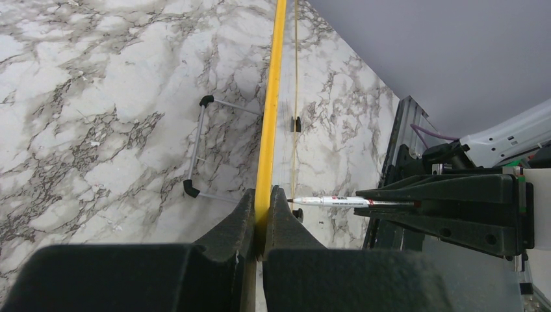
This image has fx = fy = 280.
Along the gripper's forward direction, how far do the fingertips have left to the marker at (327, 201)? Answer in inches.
I'd say 2.4 inches.
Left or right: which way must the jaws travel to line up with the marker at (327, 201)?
Right, as far as I can tell.
